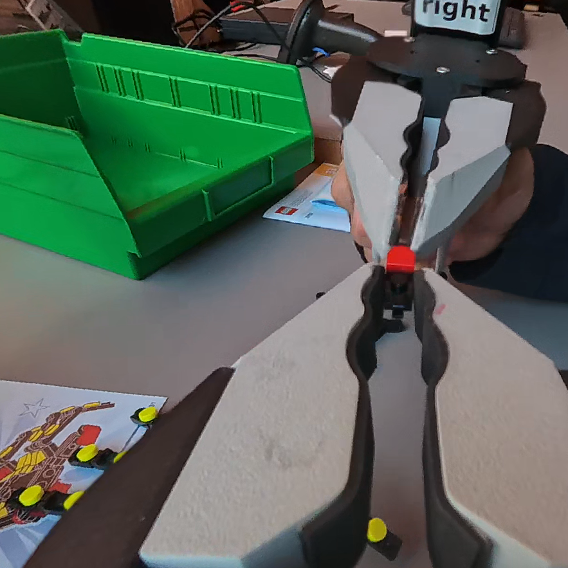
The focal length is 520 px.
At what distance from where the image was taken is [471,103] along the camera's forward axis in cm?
20.3

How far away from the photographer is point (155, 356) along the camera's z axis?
31.2cm

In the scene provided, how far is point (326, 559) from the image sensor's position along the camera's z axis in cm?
6.9

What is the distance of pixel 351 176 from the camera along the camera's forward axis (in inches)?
7.19

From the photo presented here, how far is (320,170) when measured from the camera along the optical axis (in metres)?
0.53

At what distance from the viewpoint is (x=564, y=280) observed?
30.2cm

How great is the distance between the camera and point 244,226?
0.44 m

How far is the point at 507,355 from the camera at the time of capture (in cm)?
9.1

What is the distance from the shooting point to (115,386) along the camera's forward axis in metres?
0.29
